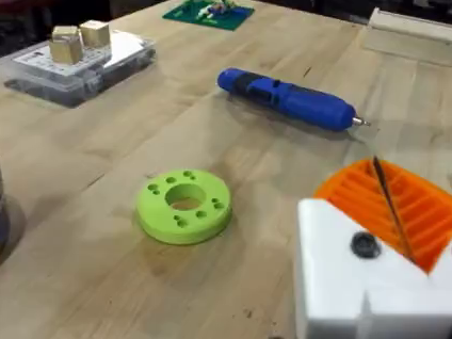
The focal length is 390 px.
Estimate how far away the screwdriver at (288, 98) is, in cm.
56.9
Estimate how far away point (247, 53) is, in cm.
72.6
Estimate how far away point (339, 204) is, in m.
0.132
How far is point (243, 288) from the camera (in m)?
0.323
